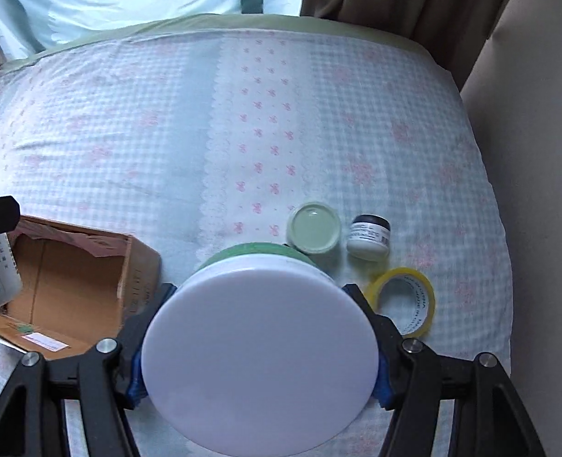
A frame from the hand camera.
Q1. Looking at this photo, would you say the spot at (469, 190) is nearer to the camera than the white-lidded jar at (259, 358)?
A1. no

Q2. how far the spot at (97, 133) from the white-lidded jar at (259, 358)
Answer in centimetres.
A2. 51.6cm

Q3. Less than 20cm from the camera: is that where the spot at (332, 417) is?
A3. yes

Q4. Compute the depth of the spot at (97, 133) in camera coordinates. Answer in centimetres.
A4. 41.4cm

